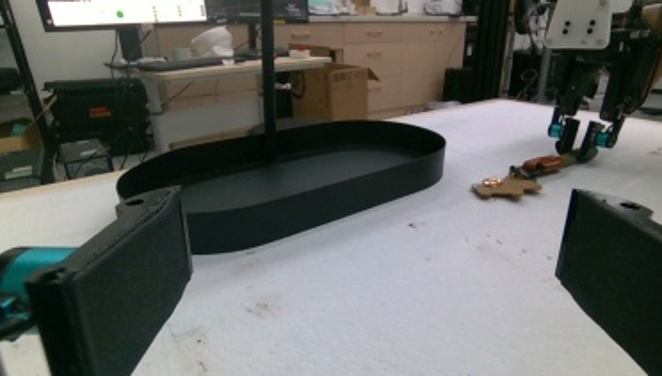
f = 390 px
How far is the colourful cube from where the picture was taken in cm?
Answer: I don't see the colourful cube anywhere in the frame.
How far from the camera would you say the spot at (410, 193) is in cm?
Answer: ~33.1cm
